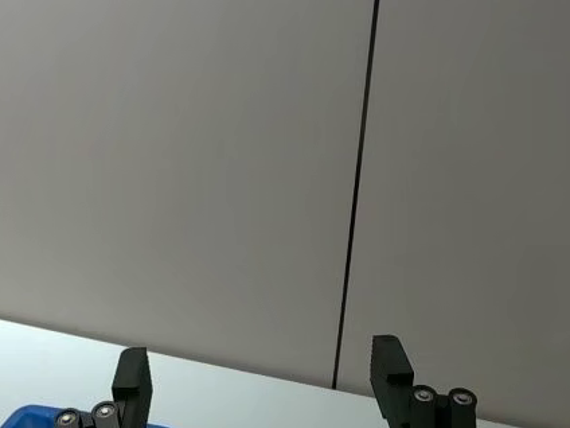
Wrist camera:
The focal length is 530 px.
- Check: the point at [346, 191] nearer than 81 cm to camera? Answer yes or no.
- yes
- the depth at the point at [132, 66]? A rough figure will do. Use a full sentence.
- Along the camera's viewing axis, the point at [132, 66] is 51 cm out.
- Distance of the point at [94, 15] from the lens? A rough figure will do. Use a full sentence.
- The image puts the point at [94, 15] at a depth of 50 cm.
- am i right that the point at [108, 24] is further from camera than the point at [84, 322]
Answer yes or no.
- no
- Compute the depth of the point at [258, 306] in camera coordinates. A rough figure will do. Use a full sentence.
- The estimated depth of the point at [258, 306] from the camera is 57 cm.
